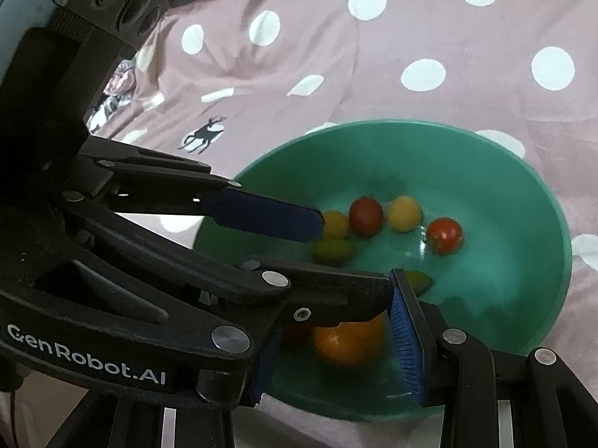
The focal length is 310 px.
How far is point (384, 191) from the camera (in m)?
0.261
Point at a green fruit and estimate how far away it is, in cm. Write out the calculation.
Position in the image: (329, 251)
Edge pixels: (312, 249), (354, 254)
Apparent size = √((354 − 312)² + (254 − 249)²) = 42 px
Physical size ≈ 3.1 cm
Depth = focal length × physical size ÷ apparent size = 310 × 3.1 ÷ 42 = 22.9 cm
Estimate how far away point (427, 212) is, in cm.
24.7
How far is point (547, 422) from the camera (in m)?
0.041
